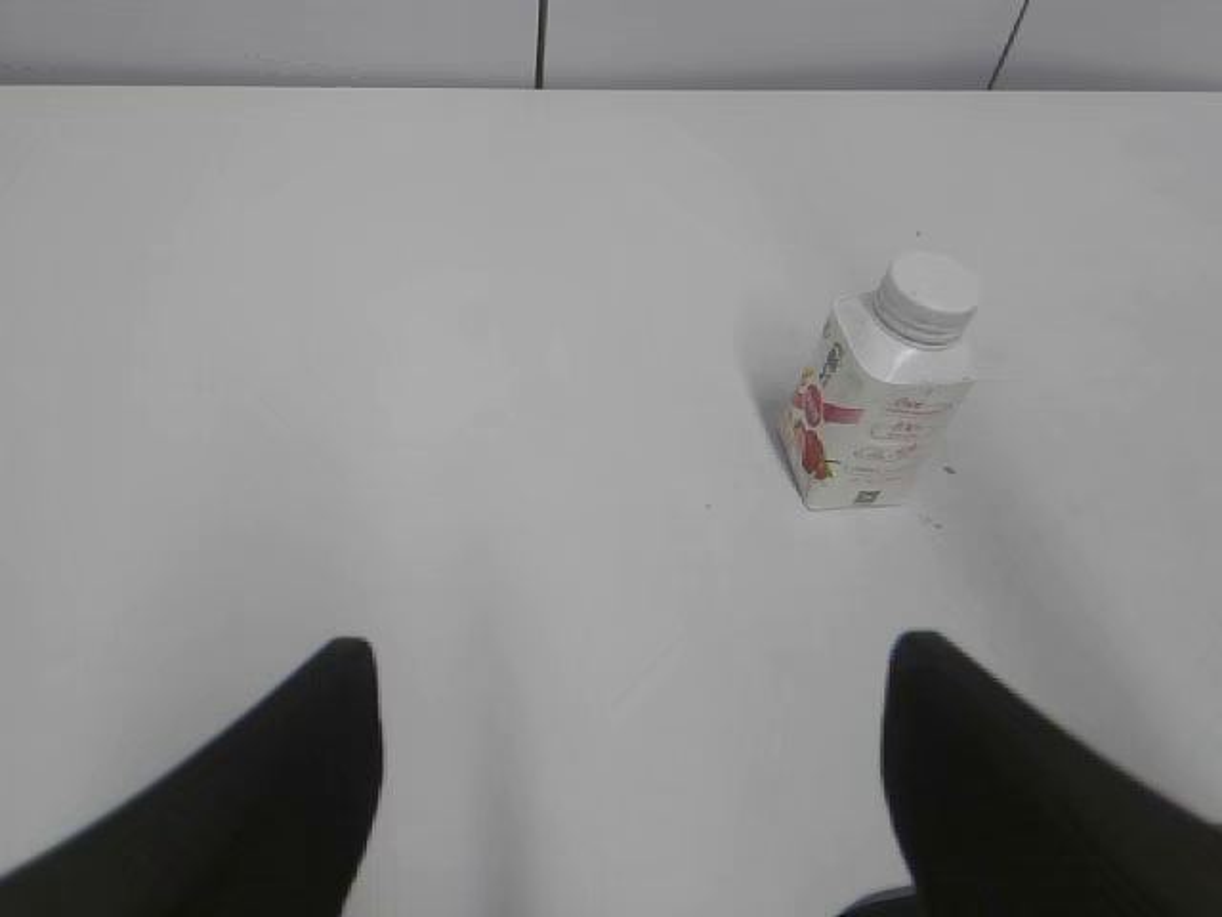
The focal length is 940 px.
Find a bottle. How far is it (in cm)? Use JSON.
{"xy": [877, 405], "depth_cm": 37.4}
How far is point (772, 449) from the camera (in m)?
0.460
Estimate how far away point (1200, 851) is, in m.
0.073
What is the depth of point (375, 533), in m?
0.412
